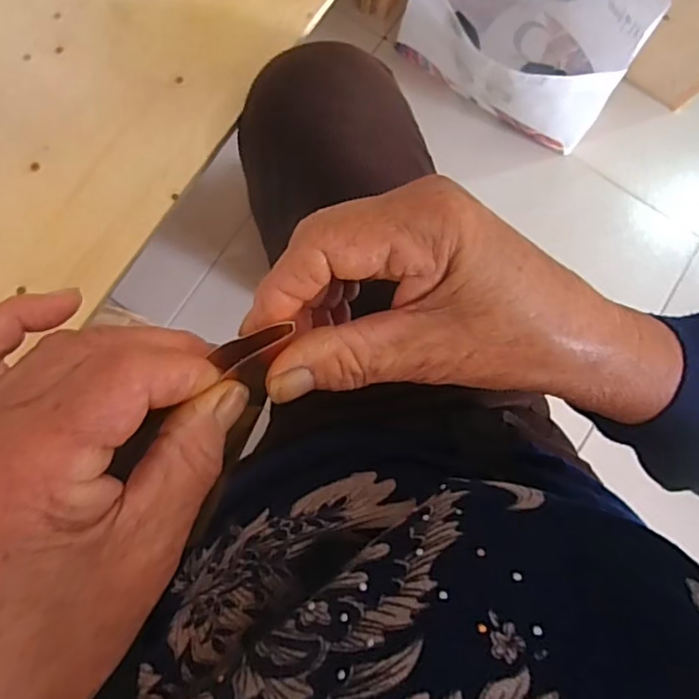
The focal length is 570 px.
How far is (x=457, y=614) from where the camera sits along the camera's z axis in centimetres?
22.2

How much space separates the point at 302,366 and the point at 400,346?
3.2cm

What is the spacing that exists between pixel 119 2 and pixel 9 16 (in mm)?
99

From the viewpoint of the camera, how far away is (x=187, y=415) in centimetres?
17.2

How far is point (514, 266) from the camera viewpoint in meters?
0.179

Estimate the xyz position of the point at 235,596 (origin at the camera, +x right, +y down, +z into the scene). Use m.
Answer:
(-0.057, 0.117, 0.294)

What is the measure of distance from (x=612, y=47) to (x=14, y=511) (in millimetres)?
972

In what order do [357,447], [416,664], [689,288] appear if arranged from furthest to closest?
[689,288] > [357,447] > [416,664]

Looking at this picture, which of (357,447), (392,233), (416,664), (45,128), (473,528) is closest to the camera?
(392,233)

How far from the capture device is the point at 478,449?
0.350m

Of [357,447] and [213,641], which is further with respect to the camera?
[357,447]

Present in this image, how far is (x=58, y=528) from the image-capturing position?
0.460 ft

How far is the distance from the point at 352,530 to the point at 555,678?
0.112m

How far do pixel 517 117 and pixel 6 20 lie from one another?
0.666m

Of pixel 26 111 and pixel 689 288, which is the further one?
pixel 689 288

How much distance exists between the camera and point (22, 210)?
17.60 inches

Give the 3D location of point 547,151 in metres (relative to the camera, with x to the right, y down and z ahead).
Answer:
(0.322, -0.332, 0.918)

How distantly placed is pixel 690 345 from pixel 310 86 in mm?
294

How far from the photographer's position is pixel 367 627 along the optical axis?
0.231 metres

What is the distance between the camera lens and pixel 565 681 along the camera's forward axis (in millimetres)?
207

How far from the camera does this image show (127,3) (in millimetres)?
461

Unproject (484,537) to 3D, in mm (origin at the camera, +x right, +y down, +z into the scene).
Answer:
(52, 72, 241)

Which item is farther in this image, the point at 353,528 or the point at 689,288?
the point at 689,288
